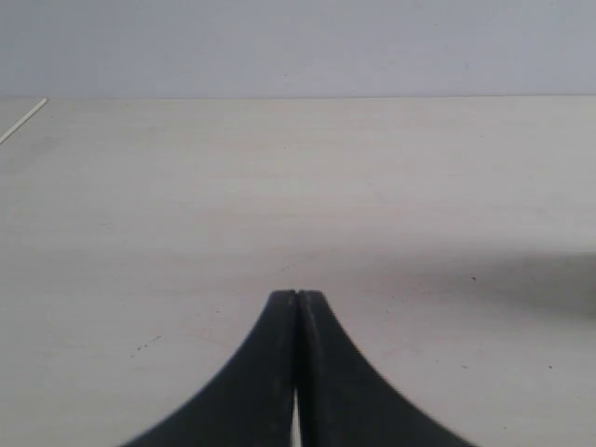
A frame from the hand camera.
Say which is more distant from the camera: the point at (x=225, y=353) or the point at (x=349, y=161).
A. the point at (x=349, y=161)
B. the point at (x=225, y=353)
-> A
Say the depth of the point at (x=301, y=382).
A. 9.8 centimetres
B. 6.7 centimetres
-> A
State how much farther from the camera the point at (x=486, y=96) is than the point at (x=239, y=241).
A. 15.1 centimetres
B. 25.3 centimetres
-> B
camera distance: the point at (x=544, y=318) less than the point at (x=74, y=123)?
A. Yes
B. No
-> A
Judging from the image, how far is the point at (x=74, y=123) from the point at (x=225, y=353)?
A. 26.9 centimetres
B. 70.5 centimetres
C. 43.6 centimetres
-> C
